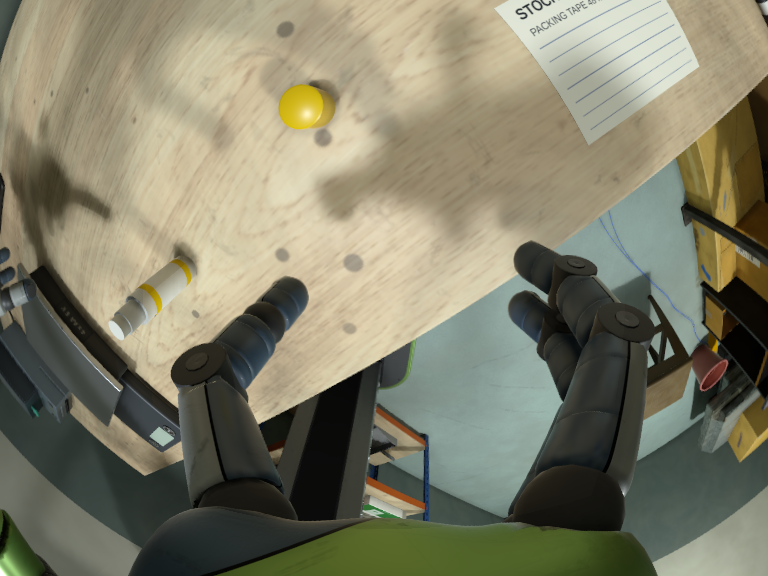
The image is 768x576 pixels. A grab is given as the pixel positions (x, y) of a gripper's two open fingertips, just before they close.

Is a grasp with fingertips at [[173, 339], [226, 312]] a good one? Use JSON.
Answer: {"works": false, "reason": "misses"}

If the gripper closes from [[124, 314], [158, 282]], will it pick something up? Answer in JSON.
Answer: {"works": true}

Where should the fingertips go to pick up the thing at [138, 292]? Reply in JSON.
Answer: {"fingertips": [[124, 279], [162, 329]]}

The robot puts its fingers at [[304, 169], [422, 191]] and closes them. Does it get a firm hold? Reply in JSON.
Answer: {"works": false, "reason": "misses"}

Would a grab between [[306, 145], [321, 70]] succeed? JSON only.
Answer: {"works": true}

